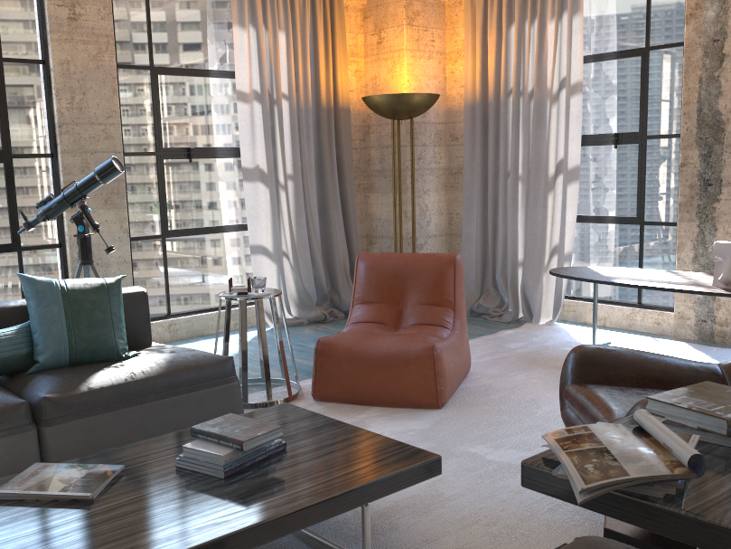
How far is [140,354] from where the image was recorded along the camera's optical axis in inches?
159

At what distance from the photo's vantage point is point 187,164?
623cm

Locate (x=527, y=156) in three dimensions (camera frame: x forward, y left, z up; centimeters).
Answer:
(639, -127, 92)

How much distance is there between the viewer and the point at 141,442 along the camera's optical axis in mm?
2926

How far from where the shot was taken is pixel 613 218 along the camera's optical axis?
6.22 meters

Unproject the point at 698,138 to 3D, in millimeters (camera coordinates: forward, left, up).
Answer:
(5584, -2280, 926)

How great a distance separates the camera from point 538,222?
6290 mm

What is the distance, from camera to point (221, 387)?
402 centimetres

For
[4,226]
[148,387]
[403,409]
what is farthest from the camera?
[4,226]

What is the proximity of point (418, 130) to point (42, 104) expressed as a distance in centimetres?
312

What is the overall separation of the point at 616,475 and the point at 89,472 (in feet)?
5.53

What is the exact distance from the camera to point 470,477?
3.32 metres

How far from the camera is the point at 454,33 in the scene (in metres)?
7.11

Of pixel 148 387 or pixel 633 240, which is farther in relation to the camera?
pixel 633 240

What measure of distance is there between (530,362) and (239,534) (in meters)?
3.32

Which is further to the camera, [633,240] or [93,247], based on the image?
[633,240]

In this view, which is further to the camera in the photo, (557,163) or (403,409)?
(557,163)

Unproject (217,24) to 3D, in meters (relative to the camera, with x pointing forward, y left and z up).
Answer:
(6.31, 1.16, 1.95)

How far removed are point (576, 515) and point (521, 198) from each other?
12.6ft

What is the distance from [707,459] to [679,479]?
0.28m

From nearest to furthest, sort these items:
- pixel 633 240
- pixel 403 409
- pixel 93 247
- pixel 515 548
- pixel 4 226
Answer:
1. pixel 515 548
2. pixel 403 409
3. pixel 4 226
4. pixel 93 247
5. pixel 633 240

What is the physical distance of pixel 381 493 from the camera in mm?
2551

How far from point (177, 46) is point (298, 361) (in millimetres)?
2599
